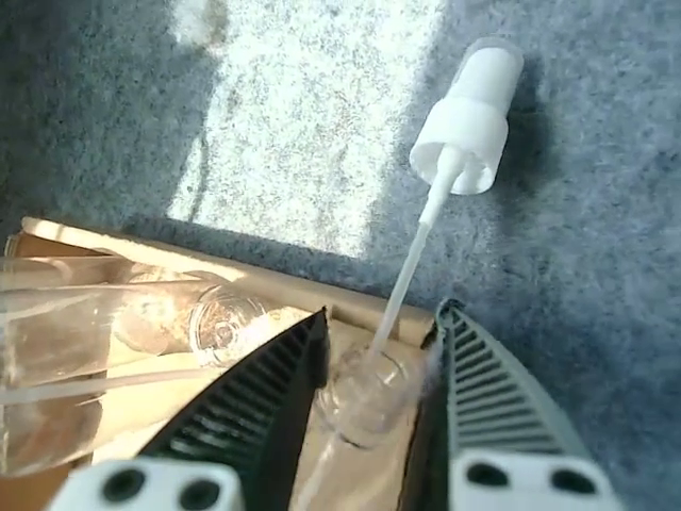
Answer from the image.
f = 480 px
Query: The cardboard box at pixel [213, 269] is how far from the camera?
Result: ~0.143 meters
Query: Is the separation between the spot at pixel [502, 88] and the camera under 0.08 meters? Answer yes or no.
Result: No
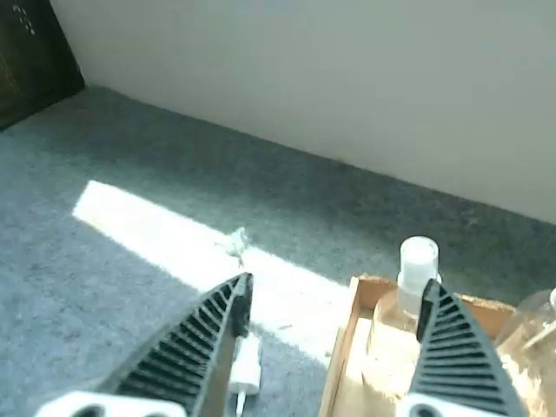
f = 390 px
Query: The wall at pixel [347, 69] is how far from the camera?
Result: ~0.374 meters
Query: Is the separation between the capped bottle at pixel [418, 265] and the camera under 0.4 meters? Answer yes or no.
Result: Yes
